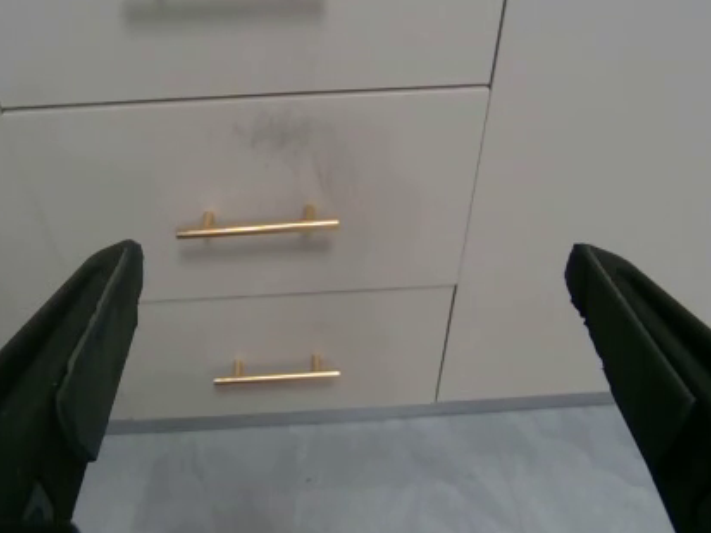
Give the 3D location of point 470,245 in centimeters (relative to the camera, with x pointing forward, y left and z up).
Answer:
(61.5, -12.2, 2.3)

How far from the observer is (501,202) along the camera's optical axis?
578mm

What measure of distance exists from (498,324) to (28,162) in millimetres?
550

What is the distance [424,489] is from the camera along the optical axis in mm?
752

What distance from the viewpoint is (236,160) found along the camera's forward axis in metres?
0.505

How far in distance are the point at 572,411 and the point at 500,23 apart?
60.6 centimetres

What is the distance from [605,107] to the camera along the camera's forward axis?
516 mm

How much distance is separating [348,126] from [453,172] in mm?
117

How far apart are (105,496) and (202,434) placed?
0.484 ft

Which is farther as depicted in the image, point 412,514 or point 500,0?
point 412,514

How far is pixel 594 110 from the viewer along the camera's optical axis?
20.39 inches

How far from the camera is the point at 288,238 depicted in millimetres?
578

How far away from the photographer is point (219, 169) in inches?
20.03

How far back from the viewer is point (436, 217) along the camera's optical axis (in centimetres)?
58.1

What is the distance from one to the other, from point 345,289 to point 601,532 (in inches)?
18.04

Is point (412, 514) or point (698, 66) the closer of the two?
point (698, 66)

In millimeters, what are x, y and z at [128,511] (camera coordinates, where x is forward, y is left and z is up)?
(710, 298, -321)

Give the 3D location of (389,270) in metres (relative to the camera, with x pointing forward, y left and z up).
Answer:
(0.627, -0.036, -0.005)

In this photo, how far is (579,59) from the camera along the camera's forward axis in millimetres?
482

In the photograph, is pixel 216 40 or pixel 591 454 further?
pixel 591 454

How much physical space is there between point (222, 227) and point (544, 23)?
1.080 feet
